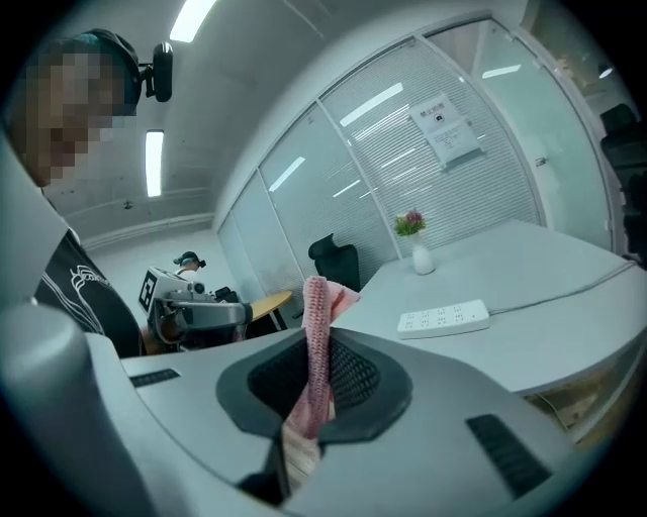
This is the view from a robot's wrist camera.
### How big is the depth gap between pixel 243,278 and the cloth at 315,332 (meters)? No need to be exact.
2.9m

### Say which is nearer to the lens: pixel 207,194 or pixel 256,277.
pixel 256,277

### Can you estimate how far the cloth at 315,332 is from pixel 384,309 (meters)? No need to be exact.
0.5m

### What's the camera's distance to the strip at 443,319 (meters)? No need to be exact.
0.3m

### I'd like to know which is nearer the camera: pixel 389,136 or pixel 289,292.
pixel 389,136

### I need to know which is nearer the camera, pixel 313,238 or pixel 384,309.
pixel 384,309

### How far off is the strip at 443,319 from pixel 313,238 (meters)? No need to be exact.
1.4m

